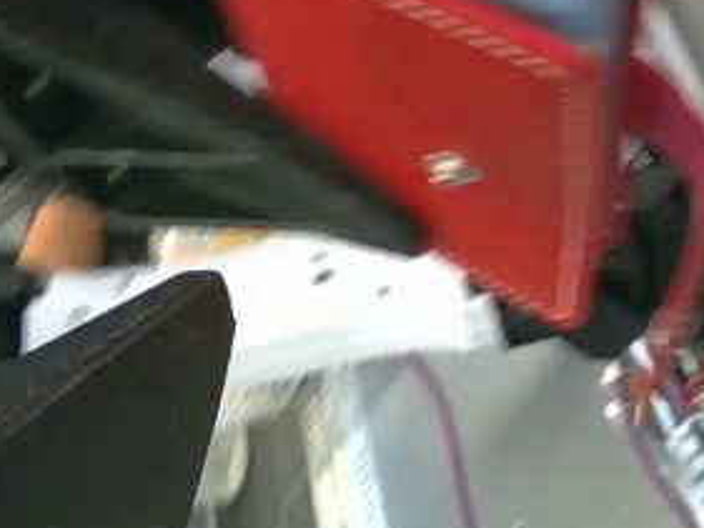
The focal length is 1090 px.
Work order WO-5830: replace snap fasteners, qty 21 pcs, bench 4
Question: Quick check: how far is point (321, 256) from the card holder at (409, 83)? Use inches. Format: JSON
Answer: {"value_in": 12.4}

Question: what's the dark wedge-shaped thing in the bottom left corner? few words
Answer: a gripper finger

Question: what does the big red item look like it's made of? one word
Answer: leather

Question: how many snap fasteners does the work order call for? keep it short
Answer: 21 pcs

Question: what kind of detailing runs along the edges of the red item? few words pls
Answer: light-coloured stitching

